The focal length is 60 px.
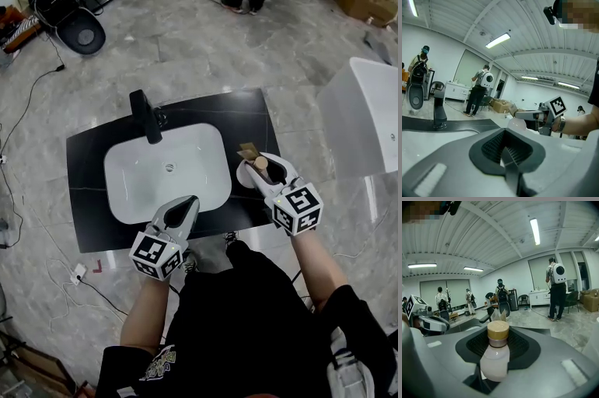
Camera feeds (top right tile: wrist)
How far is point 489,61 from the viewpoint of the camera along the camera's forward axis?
11.161 feet

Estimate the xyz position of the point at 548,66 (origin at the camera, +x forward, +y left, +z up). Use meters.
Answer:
(2.226, -2.166, 1.464)

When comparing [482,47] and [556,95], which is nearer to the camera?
[482,47]

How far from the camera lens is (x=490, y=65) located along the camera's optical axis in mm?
3500

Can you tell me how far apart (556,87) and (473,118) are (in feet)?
15.48

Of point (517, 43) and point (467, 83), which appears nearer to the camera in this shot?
point (517, 43)

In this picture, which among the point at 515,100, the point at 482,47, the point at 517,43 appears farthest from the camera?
the point at 515,100

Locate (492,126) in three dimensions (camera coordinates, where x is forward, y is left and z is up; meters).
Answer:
(0.456, 0.065, -0.213)

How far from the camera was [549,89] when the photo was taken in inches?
139.19

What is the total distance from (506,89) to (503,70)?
4.719 ft

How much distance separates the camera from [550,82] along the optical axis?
3.24 metres

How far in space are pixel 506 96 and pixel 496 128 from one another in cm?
439.5

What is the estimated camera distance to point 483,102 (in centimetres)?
255.5

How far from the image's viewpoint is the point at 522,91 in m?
4.80

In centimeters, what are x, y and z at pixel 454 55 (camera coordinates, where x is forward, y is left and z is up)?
(215.4, 212.0, 194.7)

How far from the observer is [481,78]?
5.332ft

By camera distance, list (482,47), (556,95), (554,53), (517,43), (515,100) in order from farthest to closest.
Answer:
(515,100)
(556,95)
(482,47)
(517,43)
(554,53)

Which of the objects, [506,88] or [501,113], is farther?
[506,88]

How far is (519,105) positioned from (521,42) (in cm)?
413.8

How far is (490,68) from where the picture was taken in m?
3.57

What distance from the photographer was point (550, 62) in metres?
1.93

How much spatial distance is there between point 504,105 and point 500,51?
2652 mm

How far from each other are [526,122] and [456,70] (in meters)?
3.45
